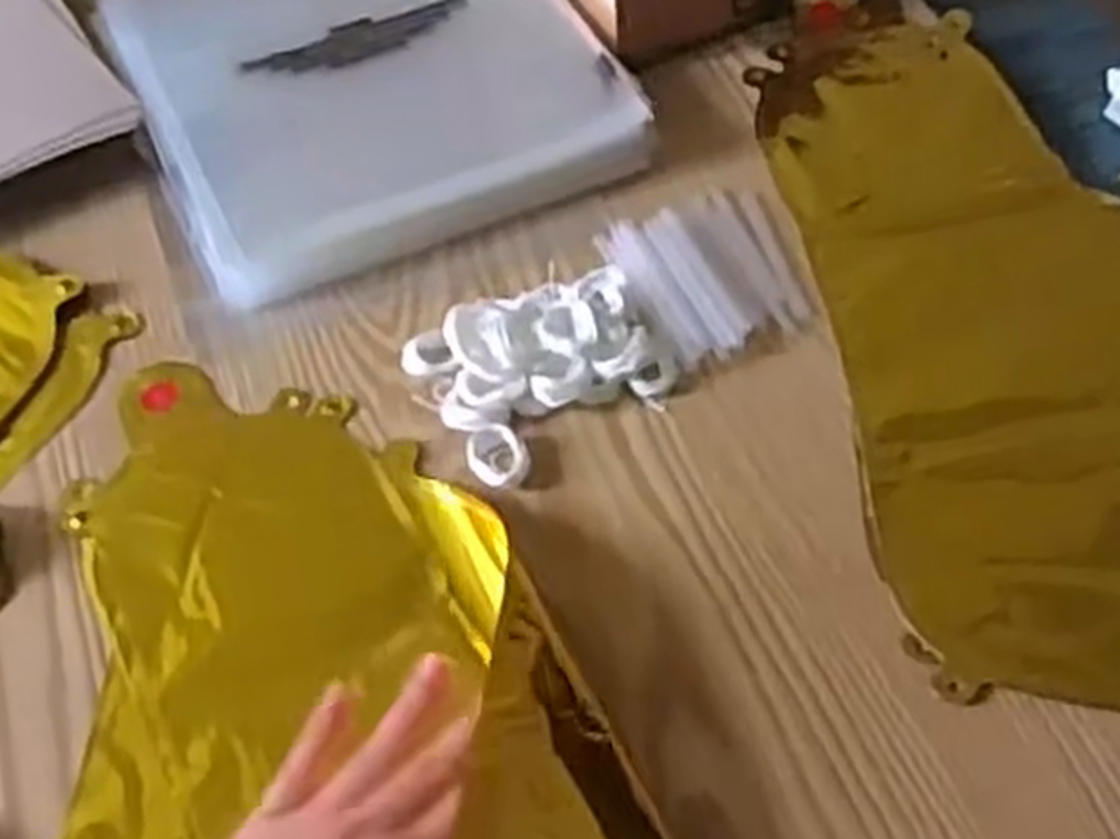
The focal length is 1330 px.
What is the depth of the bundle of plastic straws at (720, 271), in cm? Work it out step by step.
Edge pixels: (626, 291), (783, 225)
Actual size ≈ 7.5 cm
Apparent size = sqrt((783 - 626)^2 + (291 - 225)^2) = 170 px
Distance = focal length * actual size / apparent size = 1330 * 7.5 / 170 = 58.7 cm
